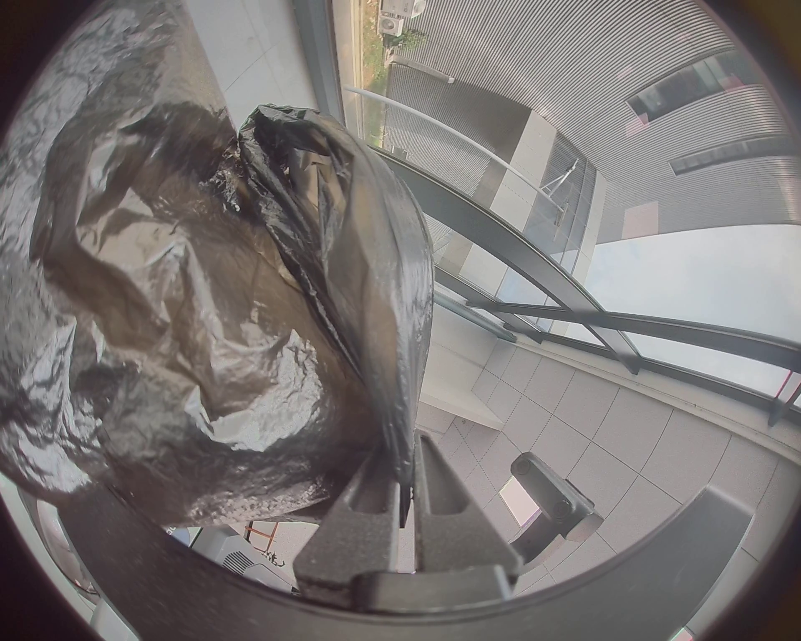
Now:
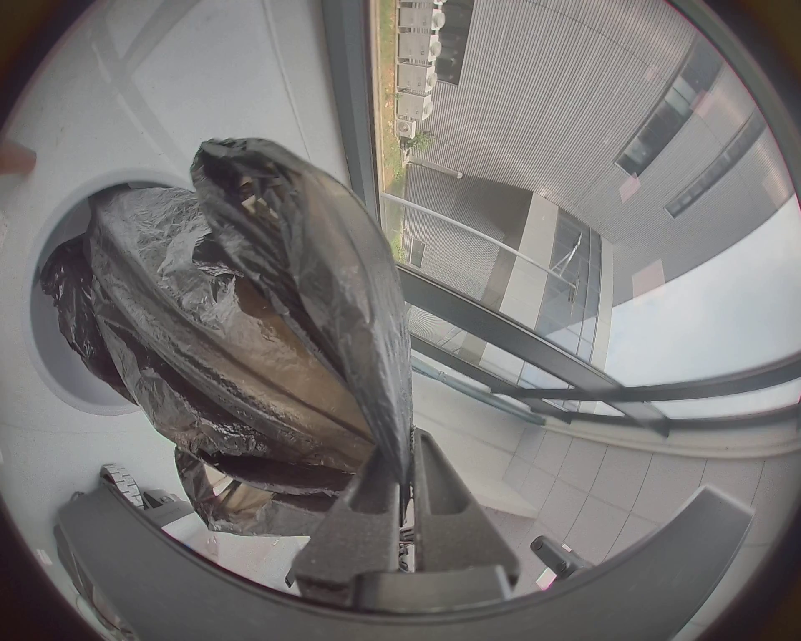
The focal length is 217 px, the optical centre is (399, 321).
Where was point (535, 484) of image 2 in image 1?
[501, 397]
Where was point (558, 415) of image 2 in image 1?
[530, 334]
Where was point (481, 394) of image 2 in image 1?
[456, 306]
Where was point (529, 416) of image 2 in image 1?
[501, 332]
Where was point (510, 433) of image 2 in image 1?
[481, 347]
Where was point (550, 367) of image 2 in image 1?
[531, 272]
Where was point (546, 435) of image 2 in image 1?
[516, 352]
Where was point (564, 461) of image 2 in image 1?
[531, 379]
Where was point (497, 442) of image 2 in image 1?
[468, 354]
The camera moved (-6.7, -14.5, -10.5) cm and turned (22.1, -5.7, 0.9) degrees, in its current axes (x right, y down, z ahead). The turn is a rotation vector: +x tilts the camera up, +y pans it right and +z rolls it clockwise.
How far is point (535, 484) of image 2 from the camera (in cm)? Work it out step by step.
Same point in image 1: (501, 397)
Lens distortion: too large to triangulate
Estimated depth ≈ 234.3 cm
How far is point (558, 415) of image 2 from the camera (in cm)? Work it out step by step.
Same point in image 1: (530, 334)
Lens distortion: too large to triangulate
Estimated depth ≈ 256.2 cm
